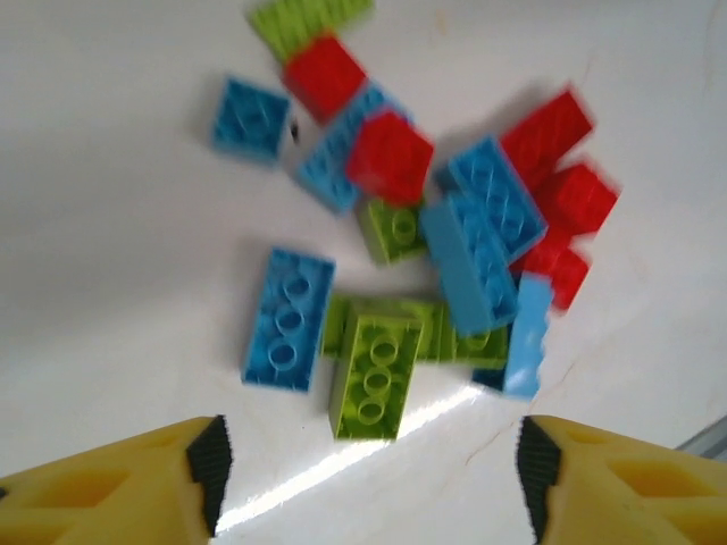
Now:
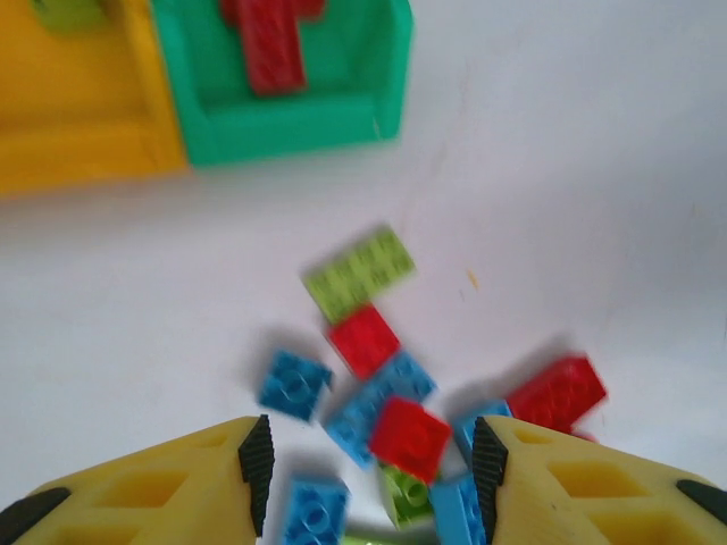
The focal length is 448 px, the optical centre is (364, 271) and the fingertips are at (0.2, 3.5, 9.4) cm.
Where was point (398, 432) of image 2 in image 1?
[378, 145]
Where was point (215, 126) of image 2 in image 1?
out of view
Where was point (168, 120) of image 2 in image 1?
out of view
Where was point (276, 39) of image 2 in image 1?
out of view
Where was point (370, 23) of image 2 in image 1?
out of view
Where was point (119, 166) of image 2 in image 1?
out of view
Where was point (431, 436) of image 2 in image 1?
[414, 151]
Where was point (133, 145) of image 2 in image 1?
out of view
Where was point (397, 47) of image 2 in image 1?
out of view
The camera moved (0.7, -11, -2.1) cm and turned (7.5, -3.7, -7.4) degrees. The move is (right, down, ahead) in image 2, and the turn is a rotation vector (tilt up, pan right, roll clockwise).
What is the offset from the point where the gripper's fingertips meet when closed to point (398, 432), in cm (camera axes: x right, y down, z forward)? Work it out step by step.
Same point in image 1: (378, 145)
Lens distortion: small
Without the rotation = (378, 145) rotated by (-7.5, 3.7, 7.4) degrees = (418, 210)
Shift in y = 210 - 432 = -222 px
Pixels from centre = 210 - 271 = -61 px
Depth = (focal length · move down - pixels from centre · move ahead) / shift = (448 · (-11) - (-61) · (-2.1)) / (-222) = (-4928 - 128.1) / (-222) = -5056.1 / (-222) = 22.8 cm
Right of the camera = (x - centre x) · depth / focal length = (398 - 364) · 22.8 / 448 = 1.7 cm
Down from the camera = (y - centre y) · depth / focal length = (432 - 271) · 22.8 / 448 = 8.2 cm
Offset = (right, down, depth) - fingertips = (1.7, 8.2, 22.8) - (0.2, 3.5, 9.4) = (1.5, 4.7, 13.4) cm
If I closed now, would that point be between the fingertips? no
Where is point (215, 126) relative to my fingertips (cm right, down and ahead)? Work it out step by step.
Same point in image 1: out of view, so can't triangulate
Depth ≈ 22.3 cm
Right of the camera = (x - centre x) · depth / focal length = (215 - 364) · 22.3 / 448 = -7.4 cm
Down from the camera = (y - centre y) · depth / focal length = (126 - 271) · 22.3 / 448 = -7.2 cm
Offset = (right, down, depth) - fingertips = (-7.4, -7.2, 22.3) - (0.2, 3.5, 9.4) = (-7.6, -10.7, 12.9) cm
If I closed now, would that point be between the fingertips? no
